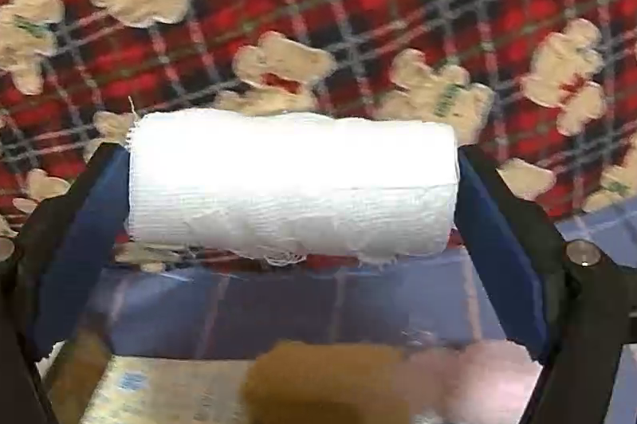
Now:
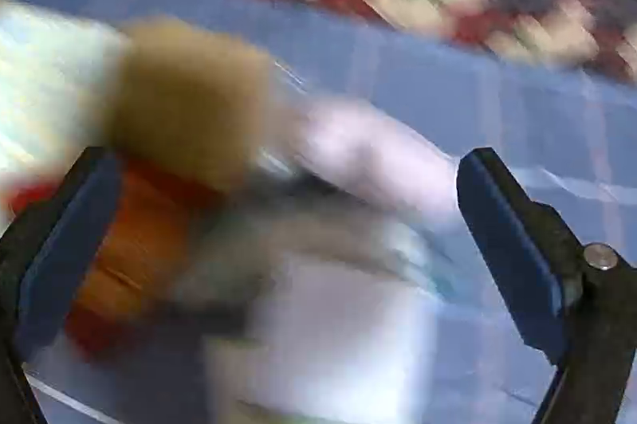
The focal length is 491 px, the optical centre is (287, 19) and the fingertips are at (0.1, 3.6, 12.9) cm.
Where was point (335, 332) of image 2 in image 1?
out of view
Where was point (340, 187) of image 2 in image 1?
out of view
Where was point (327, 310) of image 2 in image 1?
out of view
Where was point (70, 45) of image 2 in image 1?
[195, 387]
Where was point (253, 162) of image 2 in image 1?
out of view
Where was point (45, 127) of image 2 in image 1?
out of view
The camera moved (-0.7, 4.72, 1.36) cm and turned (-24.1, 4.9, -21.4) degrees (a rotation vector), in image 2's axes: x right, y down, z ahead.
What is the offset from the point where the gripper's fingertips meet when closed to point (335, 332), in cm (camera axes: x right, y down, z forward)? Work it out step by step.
Same point in image 1: out of view, so can't triangulate
Depth ≈ 13.4 cm
Right of the camera ≈ 1.5 cm
Down from the camera ≈ 10.1 cm
From the fingertips = (right, down, depth) - fingertips = (1.5, 10.1, 13.4) - (0.1, 3.6, 12.9) = (1.4, 6.5, 0.5) cm
Is that point where the fingertips would close? no
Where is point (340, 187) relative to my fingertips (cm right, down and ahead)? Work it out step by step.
Same point in image 1: out of view, so can't triangulate
Depth ≈ 18.7 cm
Right of the camera ≈ 2.1 cm
Down from the camera ≈ 6.7 cm
From the fingertips = (right, down, depth) - fingertips = (2.1, 6.7, 18.7) - (0.1, 3.6, 12.9) = (2.0, 3.1, 5.8) cm
Is that point where the fingertips would close? no
